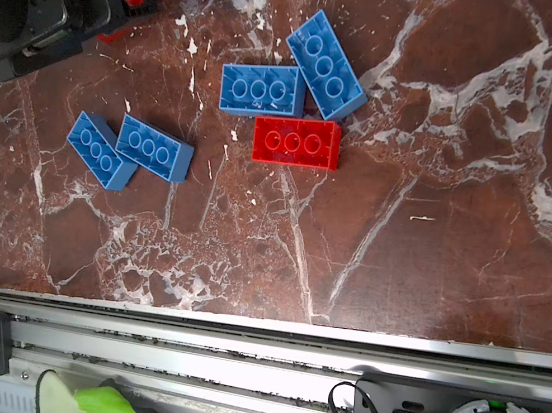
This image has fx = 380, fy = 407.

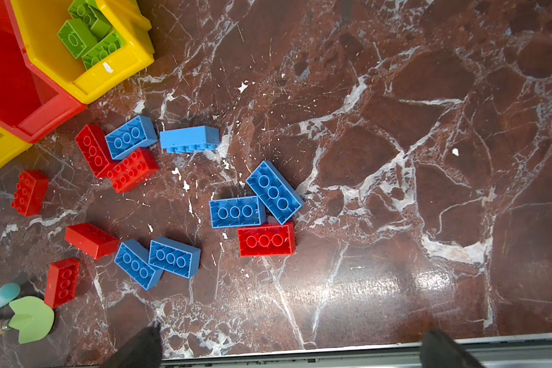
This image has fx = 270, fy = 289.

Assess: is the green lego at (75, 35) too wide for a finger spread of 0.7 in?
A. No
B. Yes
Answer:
B
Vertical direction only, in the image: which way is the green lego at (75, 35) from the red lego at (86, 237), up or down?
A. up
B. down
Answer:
A
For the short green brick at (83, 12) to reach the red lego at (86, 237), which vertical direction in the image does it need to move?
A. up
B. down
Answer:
B
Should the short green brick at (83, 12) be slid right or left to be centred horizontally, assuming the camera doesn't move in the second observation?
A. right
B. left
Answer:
A
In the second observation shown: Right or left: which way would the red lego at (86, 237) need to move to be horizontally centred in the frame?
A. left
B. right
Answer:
B
